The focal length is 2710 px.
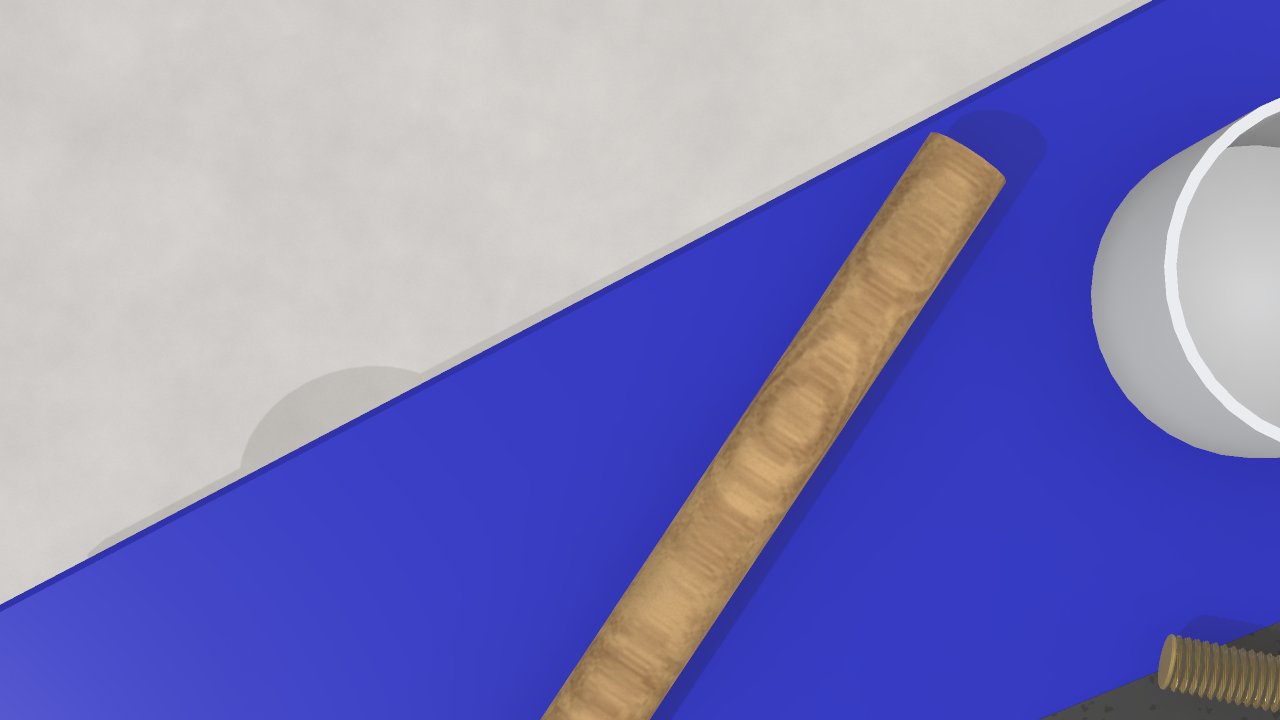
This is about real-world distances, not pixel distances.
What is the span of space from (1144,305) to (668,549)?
0.146 metres

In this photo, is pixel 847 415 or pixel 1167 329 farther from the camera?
pixel 847 415

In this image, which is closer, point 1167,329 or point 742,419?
point 1167,329

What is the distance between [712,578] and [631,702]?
4.0 centimetres

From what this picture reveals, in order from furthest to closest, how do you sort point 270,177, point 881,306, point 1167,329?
1. point 270,177
2. point 881,306
3. point 1167,329

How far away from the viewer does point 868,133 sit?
4.592 ft

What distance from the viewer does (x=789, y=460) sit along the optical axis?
2.412ft

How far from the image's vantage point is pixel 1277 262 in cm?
75.9

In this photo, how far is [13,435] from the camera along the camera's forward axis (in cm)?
139.3

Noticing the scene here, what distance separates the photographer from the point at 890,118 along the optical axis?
1400mm

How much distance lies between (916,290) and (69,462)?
2.474ft

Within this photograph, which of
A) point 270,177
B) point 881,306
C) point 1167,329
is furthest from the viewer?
point 270,177

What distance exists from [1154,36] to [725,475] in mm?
176

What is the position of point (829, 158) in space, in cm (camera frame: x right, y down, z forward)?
(9.8, -10.4, 139.9)

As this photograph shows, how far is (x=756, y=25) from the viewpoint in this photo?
4.599 feet

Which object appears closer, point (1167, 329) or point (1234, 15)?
point (1167, 329)

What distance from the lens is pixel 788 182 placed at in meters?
1.399

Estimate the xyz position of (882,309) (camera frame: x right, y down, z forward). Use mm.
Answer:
(66, -14, 736)

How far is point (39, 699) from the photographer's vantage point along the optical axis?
0.757 meters

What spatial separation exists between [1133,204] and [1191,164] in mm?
63

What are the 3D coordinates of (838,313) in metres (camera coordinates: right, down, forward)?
(0.054, -0.013, 0.738)

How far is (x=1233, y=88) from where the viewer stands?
2.509ft

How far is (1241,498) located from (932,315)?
0.101 metres
